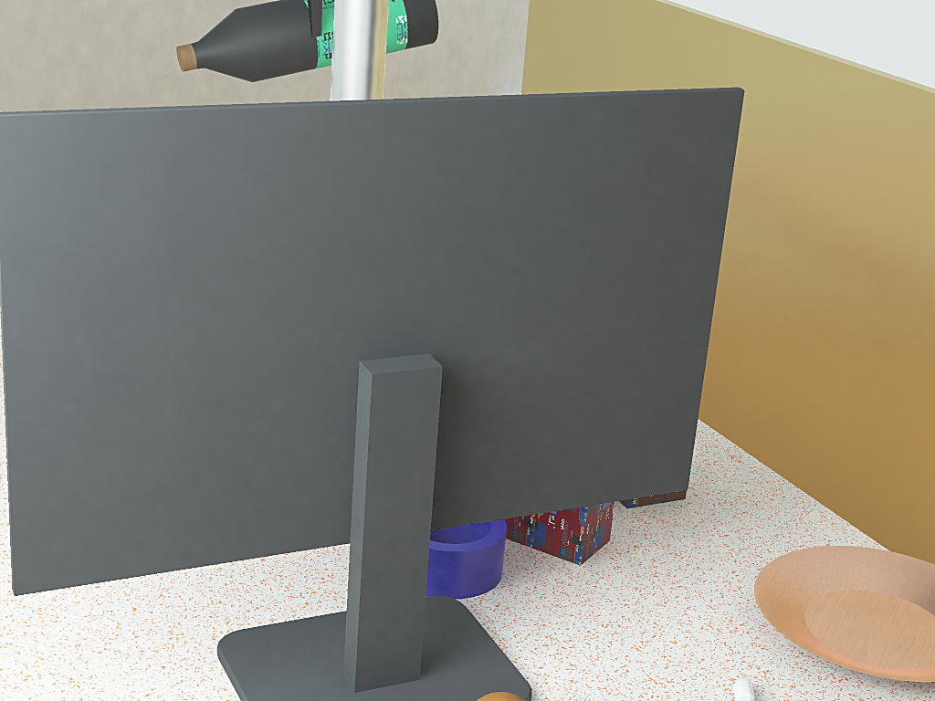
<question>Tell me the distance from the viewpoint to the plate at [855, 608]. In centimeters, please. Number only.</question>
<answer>141</answer>
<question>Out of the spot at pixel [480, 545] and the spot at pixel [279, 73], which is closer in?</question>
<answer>spot at pixel [480, 545]</answer>
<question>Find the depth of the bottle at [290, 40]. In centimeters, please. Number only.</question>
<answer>185</answer>
